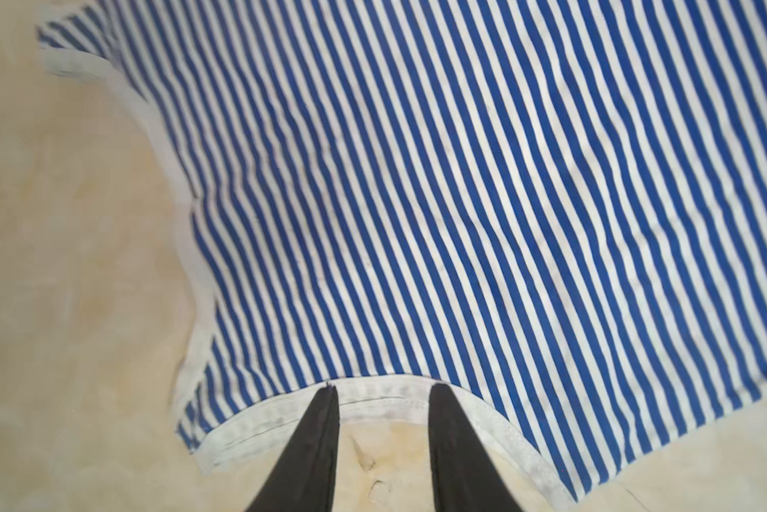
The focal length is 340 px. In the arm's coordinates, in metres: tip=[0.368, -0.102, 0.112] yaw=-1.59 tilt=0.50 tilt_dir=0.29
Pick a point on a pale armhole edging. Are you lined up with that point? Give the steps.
Pale armhole edging: at (379, 398)
Spot straight below the gripper: (403, 313)
Error right in the picture ≈ -0.014 m
Error up in the picture ≈ -0.047 m
Picture right, in the arm's axes = (cos(yaw), sin(yaw)) = (cos(-1.59), sin(-1.59)) = (-0.019, -1.000)
Picture up, in the arm's axes = (-sin(yaw), cos(yaw)) = (1.000, -0.019)
Move = error right * picture right + error up * picture up = -0.014 * (-0.019, -1.000) + (-0.047) * (1.000, -0.019) = (-0.047, 0.015) m
New position = tip + move = (0.368, -0.102) + (-0.047, 0.015) = (0.321, -0.087) m
Distance to move = sqrt((-0.047)^2 + 0.015^2) = 0.049 m
Lined up (within 0.02 m)? 0.049 >= 0.02, so no
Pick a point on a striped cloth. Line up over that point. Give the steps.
Striped cloth: at (514, 140)
Spot straight below the gripper: (403, 313)
Error right in the picture ≈ 0.062 m
Error up in the picture ≈ 0.092 m
Picture right, in the arm's axes = (cos(yaw), sin(yaw)) = (cos(-1.59), sin(-1.59)) = (-0.019, -1.000)
Picture up, in the arm's axes = (-sin(yaw), cos(yaw)) = (1.000, -0.019)
Move = error right * picture right + error up * picture up = 0.062 * (-0.019, -1.000) + 0.092 * (1.000, -0.019) = (0.091, -0.064) m
New position = tip + move = (0.368, -0.102) + (0.091, -0.064) = (0.459, -0.166) m
Distance to move = sqrt(0.091^2 + (-0.064)^2) = 0.111 m
Lined up already (within 0.02 m)? 0.111 >= 0.02, so no
